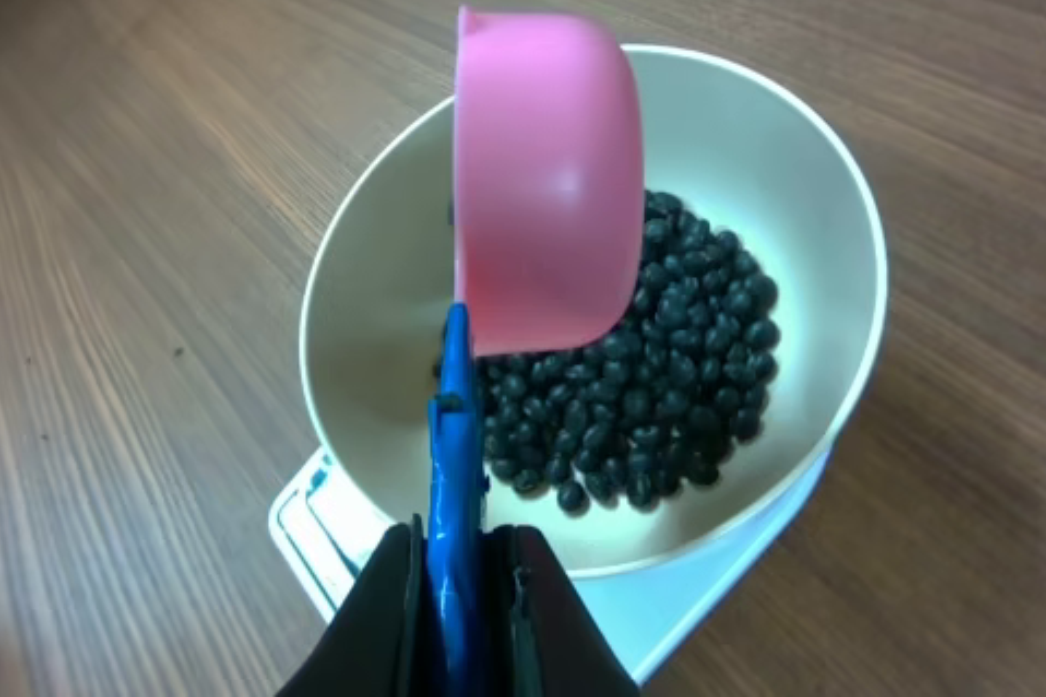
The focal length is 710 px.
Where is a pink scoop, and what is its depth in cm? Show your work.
Pixel: (551, 175)
Opposite edges: (455, 181), (643, 181)
Apparent span = 643 − 455 = 188 px
Actual span ≈ 3.5 cm
Distance from the camera = focal length × actual span / apparent span = 710 × 3.5 / 188 = 13.2 cm
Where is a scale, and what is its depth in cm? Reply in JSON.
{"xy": [647, 606], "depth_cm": 22.7}
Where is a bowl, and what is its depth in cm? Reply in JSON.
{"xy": [750, 158], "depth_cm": 22.3}
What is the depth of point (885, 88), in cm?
30.0
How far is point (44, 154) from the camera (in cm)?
54.2
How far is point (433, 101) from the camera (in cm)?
40.2
